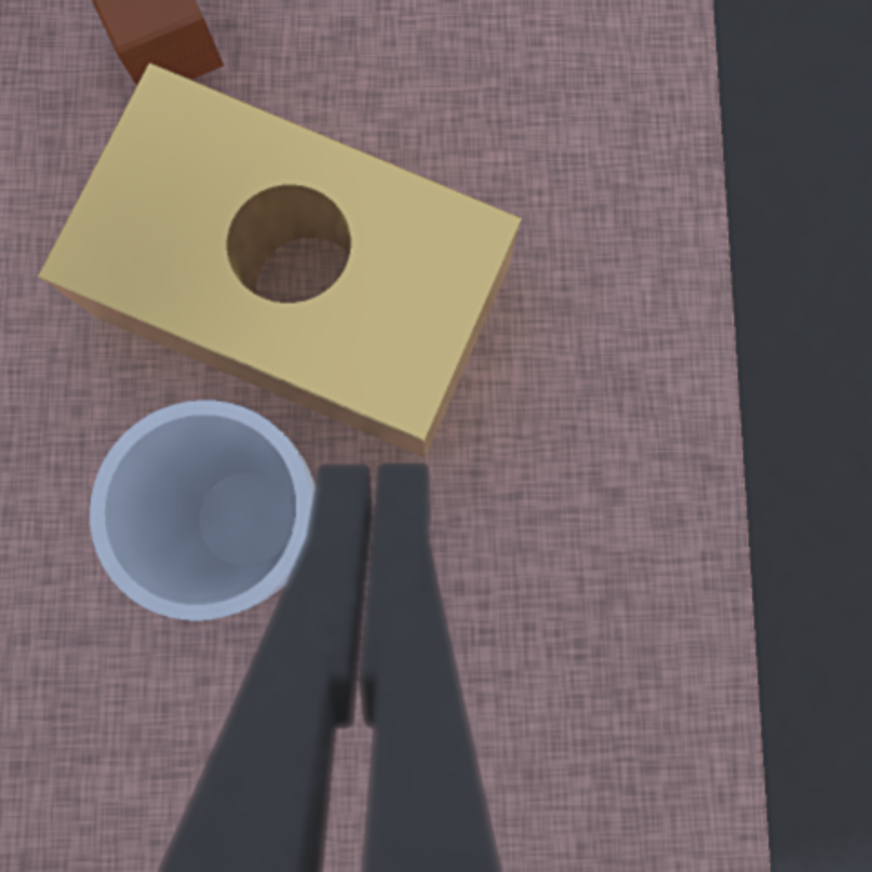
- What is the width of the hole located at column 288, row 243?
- 3.7 centimeters
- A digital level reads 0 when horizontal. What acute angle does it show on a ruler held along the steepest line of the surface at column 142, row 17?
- 0°
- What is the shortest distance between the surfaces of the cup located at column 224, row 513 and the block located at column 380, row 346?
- 1.3 centimeters
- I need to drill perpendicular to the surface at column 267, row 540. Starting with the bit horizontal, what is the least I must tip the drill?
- 90°
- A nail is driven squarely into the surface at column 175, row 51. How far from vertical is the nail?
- 90°
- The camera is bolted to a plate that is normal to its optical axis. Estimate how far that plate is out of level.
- 8°
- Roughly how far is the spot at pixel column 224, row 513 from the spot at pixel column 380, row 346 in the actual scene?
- 8.3 centimeters
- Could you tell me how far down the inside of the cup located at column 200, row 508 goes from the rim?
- 5.7 centimeters
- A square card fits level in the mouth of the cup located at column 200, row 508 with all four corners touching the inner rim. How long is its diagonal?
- 5.1 centimeters
